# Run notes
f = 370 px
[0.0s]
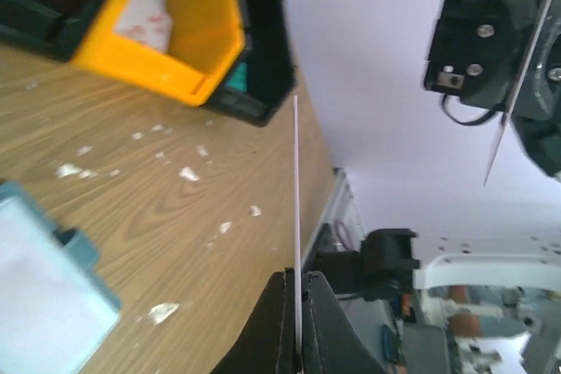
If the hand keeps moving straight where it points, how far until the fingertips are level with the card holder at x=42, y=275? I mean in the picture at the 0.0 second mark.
Approx. 71 mm.
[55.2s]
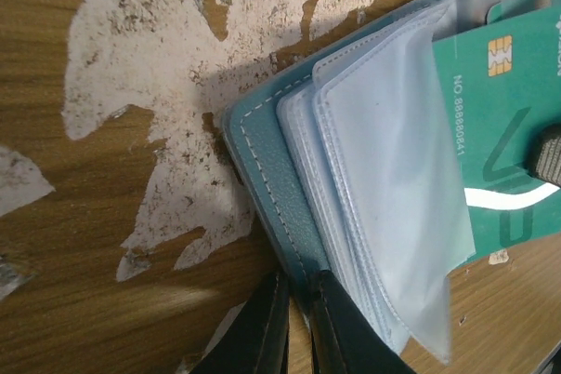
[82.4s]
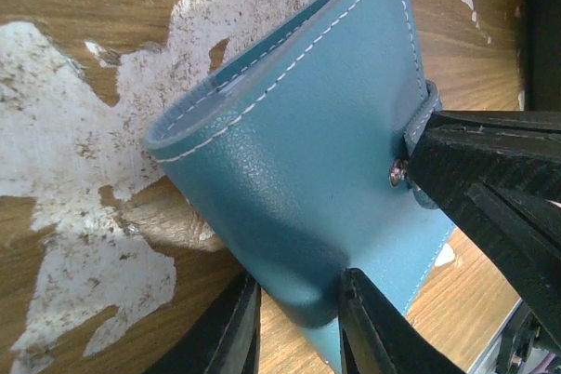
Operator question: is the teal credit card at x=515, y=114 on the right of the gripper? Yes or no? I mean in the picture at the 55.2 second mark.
Yes.
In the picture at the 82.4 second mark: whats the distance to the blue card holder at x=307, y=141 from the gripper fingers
Approx. 44 mm.
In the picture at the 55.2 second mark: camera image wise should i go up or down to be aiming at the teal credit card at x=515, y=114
Up.
